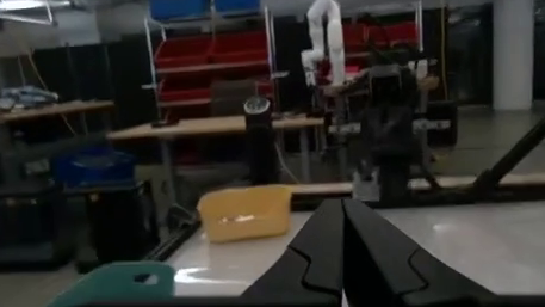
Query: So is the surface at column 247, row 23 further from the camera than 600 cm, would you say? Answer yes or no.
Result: no
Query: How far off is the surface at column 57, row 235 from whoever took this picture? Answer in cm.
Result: 271.7 cm
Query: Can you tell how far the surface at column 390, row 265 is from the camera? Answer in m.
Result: 0.066 m
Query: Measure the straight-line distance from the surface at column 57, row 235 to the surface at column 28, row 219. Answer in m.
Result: 0.214 m
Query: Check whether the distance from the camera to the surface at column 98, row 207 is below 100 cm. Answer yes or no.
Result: no
